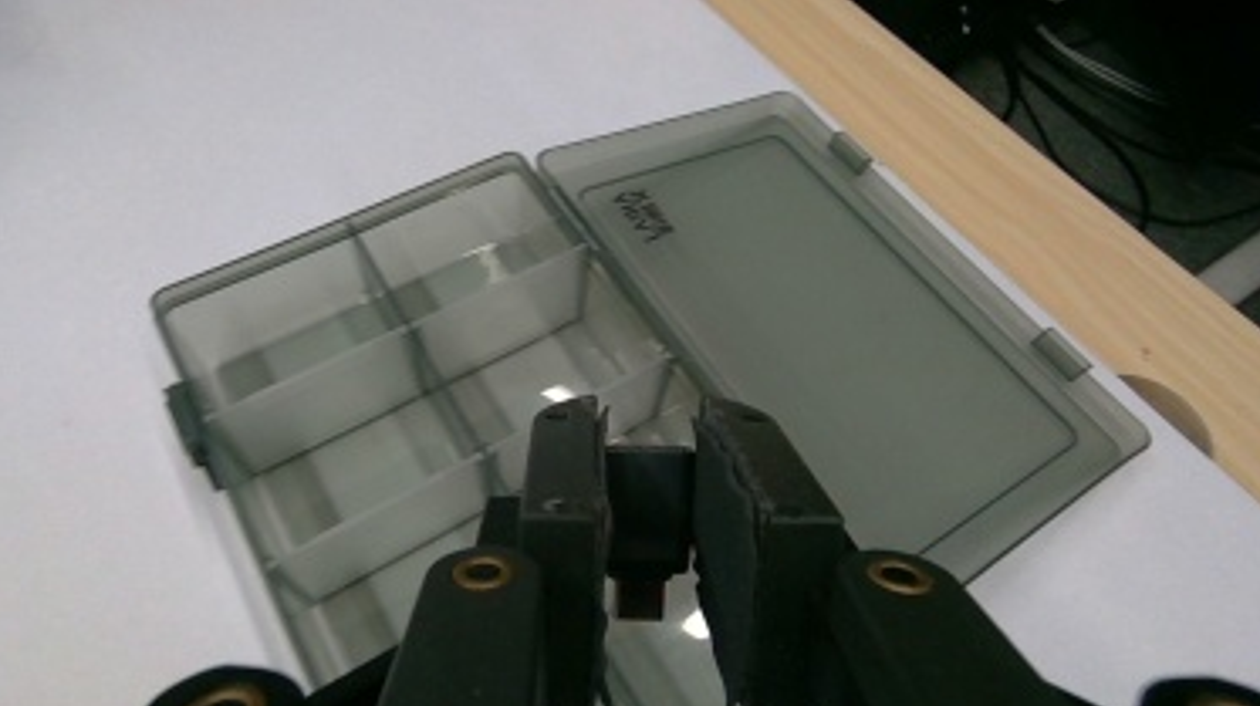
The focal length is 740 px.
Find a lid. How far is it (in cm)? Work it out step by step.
Position in the image: (829, 315)
Opposite edges: (651, 125), (1042, 523)
Apparent size = √((1042 − 651)² + (523 − 125)²) = 558 px
True size ≈ 20.8 cm
Distance from the camera = focal length × true size ÷ apparent size = 740 × 20.8 ÷ 558 = 27.6 cm
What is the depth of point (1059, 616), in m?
0.229
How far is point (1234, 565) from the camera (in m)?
0.237
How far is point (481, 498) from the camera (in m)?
0.227
